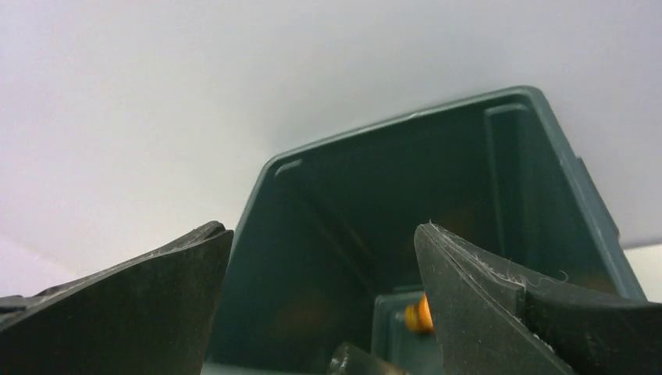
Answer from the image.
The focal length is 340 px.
Prompt: Please report the distance between the lens and point [599, 155]. Round it.
Response: 39 centimetres

Prompt: Please report the distance between the lens and point [558, 151]. Round it.
Response: 26 centimetres

Prompt: Please report the distance between the lens and point [261, 147]. Round it.
Response: 43 centimetres

Prompt: Please report the distance between the lens and point [21, 120]. Round it.
Response: 43 centimetres

Prompt: Please report the distance between the lens and point [451, 242]. Round it.
Response: 11 centimetres

Prompt: Please report the distance between the lens and point [262, 273]. Round it.
Response: 37 centimetres

Prompt: Not the pixel distance, the real one: how far is point [599, 155] from point [451, 242]? Round it.
Response: 39 centimetres

Prompt: distance from camera to point [326, 177]? Round it.
Response: 44 centimetres

